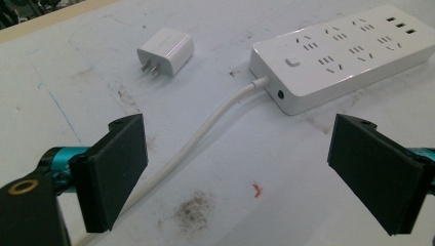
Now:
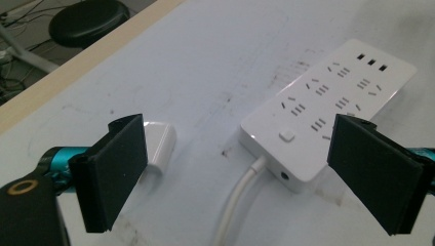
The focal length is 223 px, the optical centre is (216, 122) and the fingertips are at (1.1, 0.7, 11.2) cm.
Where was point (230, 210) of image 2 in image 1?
[222, 110]
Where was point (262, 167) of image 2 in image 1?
[262, 86]
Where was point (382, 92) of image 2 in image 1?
[401, 49]
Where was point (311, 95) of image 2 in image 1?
[327, 38]
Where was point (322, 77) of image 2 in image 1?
[344, 27]
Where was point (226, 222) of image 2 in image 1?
[215, 118]
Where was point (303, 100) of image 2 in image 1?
[318, 41]
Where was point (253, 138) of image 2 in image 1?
[261, 57]
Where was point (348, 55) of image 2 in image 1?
[377, 16]
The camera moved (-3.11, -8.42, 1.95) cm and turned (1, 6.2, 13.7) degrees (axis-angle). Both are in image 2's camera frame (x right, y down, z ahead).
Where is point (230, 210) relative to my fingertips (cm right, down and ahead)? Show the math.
Same point in image 1: (222, 110)
Lens distortion: small
Corrected for the turn = (222, 110) rotated by (-1, -6.2, -13.7) degrees = (195, 116)
Parallax in y = 116 - 210 = -94 px
Pixels from centre = 116 - 122 = -6 px
Depth = (focal length * move down - pixels from centre * move ahead) / parallax = (223 * (-8.42) - (-6) * 1.95) / (-94) = (-1877.66 - (-11.7)) / (-94) = -1865.96 / (-94) = 19.9 cm
Right of the camera = (x - centre x) * depth / focal length = (230 - 216) * 19.9 / 223 = 1.2 cm
Down from the camera = (y - centre y) * depth / focal length = (210 - 122) * 19.9 / 223 = 7.9 cm
Offset = (right, down, depth) - fingertips = (1.2, 7.9, 19.9) - (1.1, 0.7, 11.2) = (0.1, 7.2, 8.7) cm
Is that point where the fingertips would close? no
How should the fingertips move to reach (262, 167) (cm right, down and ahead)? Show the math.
Same point in image 1: (262, 86)
Lens distortion: small
Corrected for the turn = (262, 86) rotated by (-1, -6.2, -13.7) degrees = (228, 84)
Parallax in y = 84 - 167 = -83 px
Pixels from centre = 84 - 122 = -38 px
Depth = (focal length * move down - pixels from centre * move ahead) / parallax = (223 * (-8.42) - (-38) * 1.95) / (-83) = (-1877.66 - (-74.1)) / (-83) = -1803.56 / (-83) = 21.7 cm
Right of the camera = (x - centre x) * depth / focal length = (262 - 216) * 21.7 / 223 = 4.5 cm
Down from the camera = (y - centre y) * depth / focal length = (167 - 122) * 21.7 / 223 = 4.4 cm
Offset = (right, down, depth) - fingertips = (4.5, 4.4, 21.7) - (1.1, 0.7, 11.2) = (3.4, 3.7, 10.5) cm
Is that point where the fingertips would close? no
